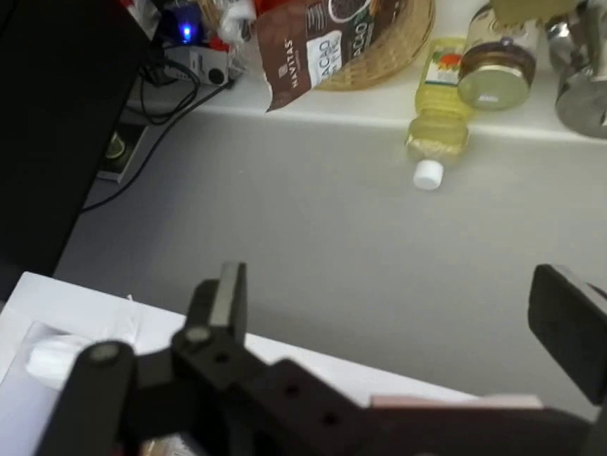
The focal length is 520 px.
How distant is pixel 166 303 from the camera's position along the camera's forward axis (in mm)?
646

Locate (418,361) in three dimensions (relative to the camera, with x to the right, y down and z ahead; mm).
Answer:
(119, 138, 540)

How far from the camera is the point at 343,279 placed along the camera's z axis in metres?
0.603

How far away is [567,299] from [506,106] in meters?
0.510

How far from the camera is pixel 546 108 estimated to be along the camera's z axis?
2.055 feet

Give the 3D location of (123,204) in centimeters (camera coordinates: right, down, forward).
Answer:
(-26.0, -3.4, 74.1)

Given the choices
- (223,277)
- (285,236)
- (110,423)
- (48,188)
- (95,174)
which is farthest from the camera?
(285,236)

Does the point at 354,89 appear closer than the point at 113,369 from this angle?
No

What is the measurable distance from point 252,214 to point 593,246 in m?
0.394

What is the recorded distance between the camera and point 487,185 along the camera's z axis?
2.023 feet

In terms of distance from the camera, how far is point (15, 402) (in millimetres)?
442

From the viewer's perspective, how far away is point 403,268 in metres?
0.592

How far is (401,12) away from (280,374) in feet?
1.983

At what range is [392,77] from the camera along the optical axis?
693 mm

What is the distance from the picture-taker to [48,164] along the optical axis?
0.512m

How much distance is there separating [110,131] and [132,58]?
0.331ft

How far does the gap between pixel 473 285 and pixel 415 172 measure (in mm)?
151

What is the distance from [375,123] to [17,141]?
0.432 metres

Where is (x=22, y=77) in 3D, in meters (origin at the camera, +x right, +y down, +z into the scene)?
(-0.261, -0.140, 0.473)

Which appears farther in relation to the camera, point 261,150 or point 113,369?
point 261,150

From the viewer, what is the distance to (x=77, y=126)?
1.788 feet

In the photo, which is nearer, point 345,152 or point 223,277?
point 223,277

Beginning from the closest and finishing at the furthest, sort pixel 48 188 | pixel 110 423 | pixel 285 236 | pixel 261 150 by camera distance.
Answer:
1. pixel 110 423
2. pixel 48 188
3. pixel 285 236
4. pixel 261 150
